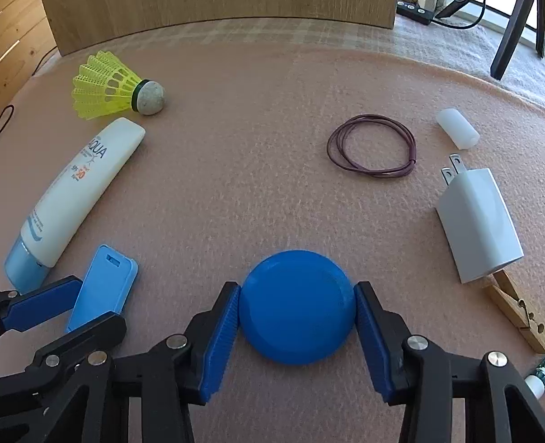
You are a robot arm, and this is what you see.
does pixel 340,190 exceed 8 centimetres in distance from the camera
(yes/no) yes
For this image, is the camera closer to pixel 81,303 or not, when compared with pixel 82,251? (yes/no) yes
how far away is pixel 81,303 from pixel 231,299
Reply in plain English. It comes to 9.8 centimetres.
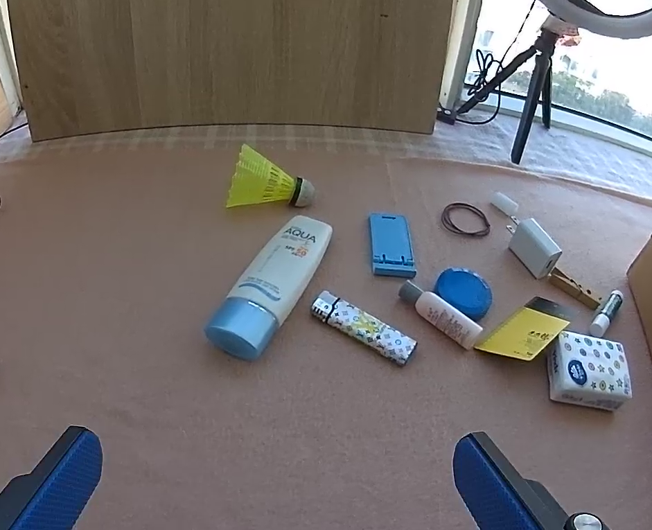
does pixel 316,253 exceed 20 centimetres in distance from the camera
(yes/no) yes
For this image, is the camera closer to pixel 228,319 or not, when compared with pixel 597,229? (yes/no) yes
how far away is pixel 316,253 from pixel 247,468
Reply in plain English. It comes to 17.1 centimetres.
